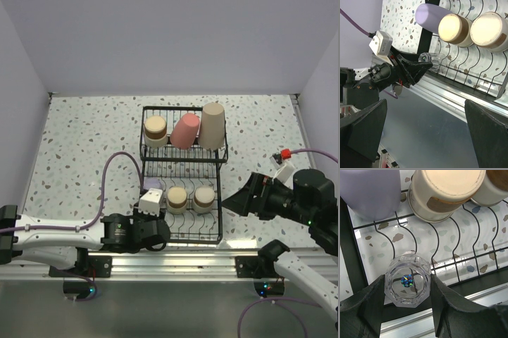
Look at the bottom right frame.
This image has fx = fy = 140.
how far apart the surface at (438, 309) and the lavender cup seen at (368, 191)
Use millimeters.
Approximately 112 mm.
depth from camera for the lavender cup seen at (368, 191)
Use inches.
Roughly 4.6 in.
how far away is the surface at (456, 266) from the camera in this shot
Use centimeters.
About 24.3 cm.
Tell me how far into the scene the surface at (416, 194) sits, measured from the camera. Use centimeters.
Around 16.0 cm.
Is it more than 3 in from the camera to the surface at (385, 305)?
Yes
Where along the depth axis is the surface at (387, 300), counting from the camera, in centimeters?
20.3 cm from the camera.
